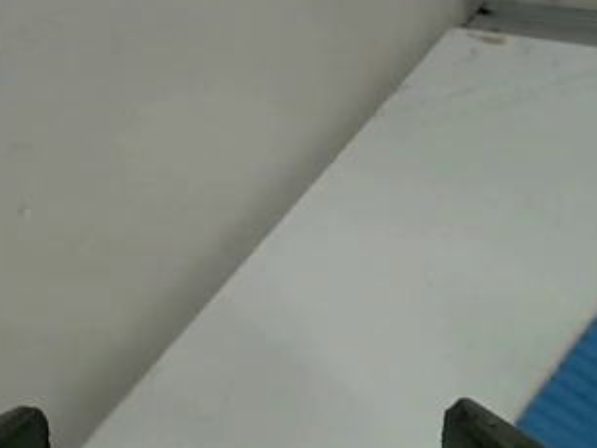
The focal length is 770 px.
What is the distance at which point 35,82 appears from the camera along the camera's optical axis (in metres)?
0.573

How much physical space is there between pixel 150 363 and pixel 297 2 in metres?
0.349

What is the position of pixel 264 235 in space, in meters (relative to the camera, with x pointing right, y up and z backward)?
(-0.033, -0.013, -0.745)

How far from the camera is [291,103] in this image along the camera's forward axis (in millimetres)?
724

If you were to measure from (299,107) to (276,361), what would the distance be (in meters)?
0.251

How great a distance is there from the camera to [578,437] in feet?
1.475

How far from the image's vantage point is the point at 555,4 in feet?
2.432

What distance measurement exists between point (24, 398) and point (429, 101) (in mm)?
449

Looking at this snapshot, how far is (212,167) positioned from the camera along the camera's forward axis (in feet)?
2.258

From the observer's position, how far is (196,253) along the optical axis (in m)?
0.701

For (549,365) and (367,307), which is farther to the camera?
(367,307)

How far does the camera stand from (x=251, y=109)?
2.291 ft

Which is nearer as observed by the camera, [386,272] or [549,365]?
[549,365]

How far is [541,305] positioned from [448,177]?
6.32 inches

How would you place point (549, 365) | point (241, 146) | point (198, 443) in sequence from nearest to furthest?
point (549, 365)
point (198, 443)
point (241, 146)

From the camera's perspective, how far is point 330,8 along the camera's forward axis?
2.378 feet

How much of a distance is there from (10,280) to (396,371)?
1.015ft

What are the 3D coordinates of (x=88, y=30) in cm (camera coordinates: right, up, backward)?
(-15.8, 14.3, -58.9)

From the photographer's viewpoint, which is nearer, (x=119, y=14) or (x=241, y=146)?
(x=119, y=14)

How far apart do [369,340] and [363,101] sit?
287mm

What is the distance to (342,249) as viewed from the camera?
25.79 inches

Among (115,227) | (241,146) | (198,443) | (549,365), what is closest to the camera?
(549,365)

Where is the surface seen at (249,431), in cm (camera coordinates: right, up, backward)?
(-3.8, -15.9, -57.3)
